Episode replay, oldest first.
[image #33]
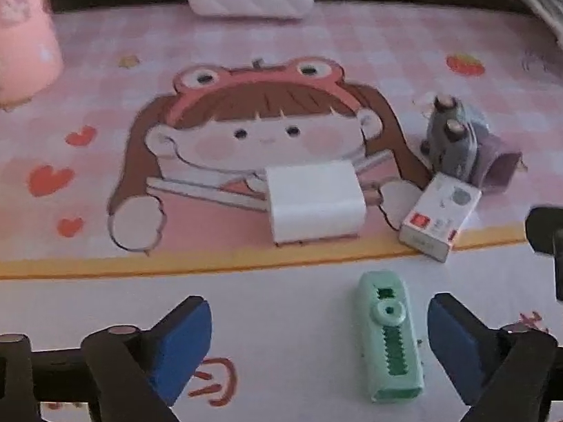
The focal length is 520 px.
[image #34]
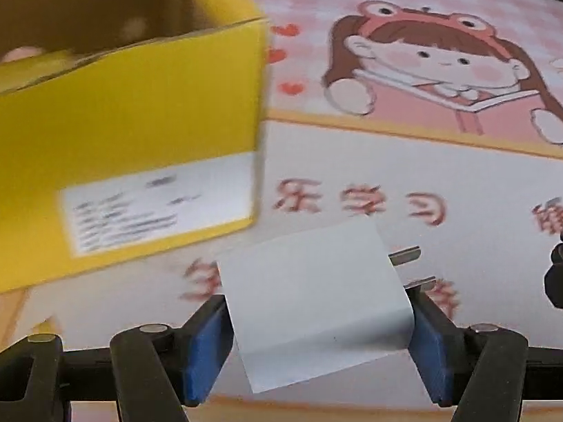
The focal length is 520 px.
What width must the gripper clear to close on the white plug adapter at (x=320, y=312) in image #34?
Roughly 46 millimeters.
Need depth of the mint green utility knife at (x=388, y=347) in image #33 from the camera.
Roughly 222 millimeters.
